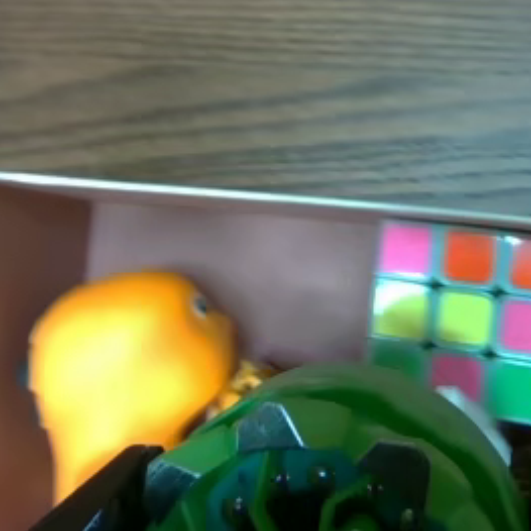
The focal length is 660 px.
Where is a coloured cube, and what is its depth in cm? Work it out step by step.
Pixel: (469, 317)
Endpoints: (436, 315), (490, 322)
Apparent size = √((490 - 436)² + (322 - 315)²) = 54 px
Physical size ≈ 1.6 cm
Distance from the camera = focal length · physical size / apparent size = 660 · 1.6 / 54 = 19.6 cm
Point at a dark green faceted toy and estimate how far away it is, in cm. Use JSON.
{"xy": [336, 461], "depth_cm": 7.9}
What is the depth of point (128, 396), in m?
0.212
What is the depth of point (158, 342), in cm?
21.6
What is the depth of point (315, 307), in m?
0.261
